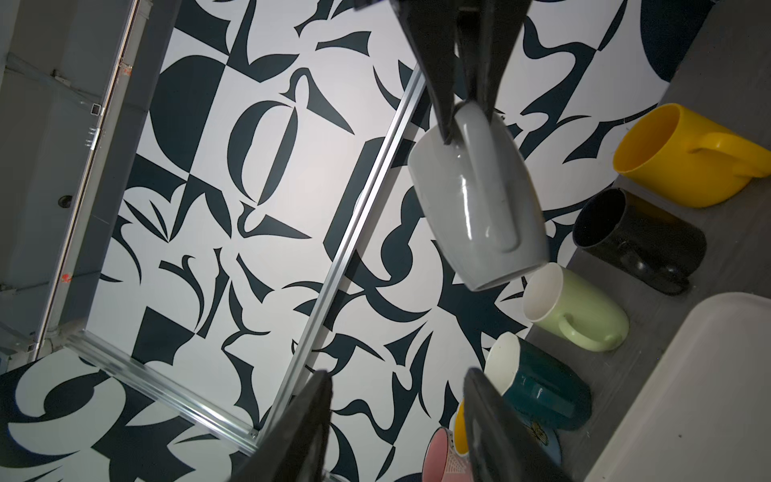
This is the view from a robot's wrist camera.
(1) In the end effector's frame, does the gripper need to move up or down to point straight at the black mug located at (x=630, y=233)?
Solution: down
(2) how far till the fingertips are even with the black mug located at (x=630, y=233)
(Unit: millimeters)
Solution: 200 mm
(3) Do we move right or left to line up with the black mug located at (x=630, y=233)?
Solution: right
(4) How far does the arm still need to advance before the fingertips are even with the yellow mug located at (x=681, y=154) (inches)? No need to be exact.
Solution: 9 in
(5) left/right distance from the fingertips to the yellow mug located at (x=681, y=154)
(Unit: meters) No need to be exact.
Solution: right: 0.30 m
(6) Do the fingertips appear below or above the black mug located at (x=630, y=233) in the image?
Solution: below
